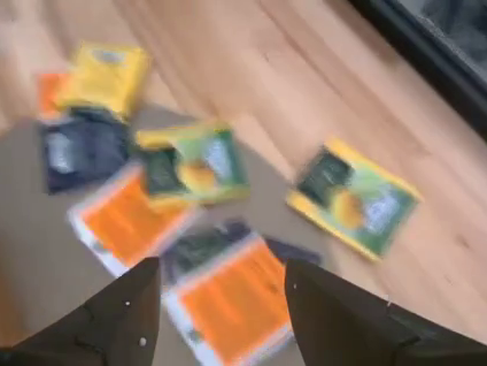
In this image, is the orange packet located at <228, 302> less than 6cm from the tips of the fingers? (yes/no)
no

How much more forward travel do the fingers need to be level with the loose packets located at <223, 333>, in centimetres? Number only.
9.2

